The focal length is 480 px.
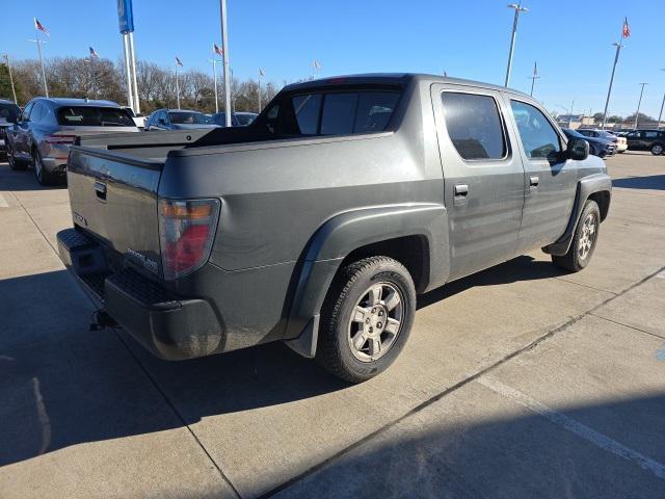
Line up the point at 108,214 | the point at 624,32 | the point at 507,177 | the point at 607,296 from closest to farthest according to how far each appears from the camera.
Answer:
the point at 108,214
the point at 507,177
the point at 607,296
the point at 624,32

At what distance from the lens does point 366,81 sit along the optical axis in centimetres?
344

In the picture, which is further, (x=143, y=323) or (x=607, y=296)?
(x=607, y=296)

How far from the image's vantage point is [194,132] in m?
4.13

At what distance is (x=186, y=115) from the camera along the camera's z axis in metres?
16.0

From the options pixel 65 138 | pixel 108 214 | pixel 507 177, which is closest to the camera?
pixel 108 214

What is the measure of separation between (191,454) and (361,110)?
8.08 ft

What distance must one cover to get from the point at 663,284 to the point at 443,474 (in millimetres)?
4187

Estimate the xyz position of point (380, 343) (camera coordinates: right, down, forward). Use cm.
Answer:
(31, 60, 305)

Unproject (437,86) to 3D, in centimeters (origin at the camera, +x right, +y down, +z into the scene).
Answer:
(71, -109, 322)

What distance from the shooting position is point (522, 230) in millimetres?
4027

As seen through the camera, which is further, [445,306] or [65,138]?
[65,138]

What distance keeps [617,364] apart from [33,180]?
11.7 metres

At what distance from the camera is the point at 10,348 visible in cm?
335

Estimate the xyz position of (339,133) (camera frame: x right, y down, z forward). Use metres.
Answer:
(0.05, -0.87, 3.58)

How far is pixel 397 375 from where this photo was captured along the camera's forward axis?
123 inches

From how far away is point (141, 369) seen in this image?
315 cm

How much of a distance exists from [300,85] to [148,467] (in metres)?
3.02

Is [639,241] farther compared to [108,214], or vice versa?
[639,241]

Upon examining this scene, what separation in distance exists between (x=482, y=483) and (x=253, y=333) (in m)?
1.30

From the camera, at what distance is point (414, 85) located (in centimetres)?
309

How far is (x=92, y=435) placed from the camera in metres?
2.51

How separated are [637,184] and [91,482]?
663 inches
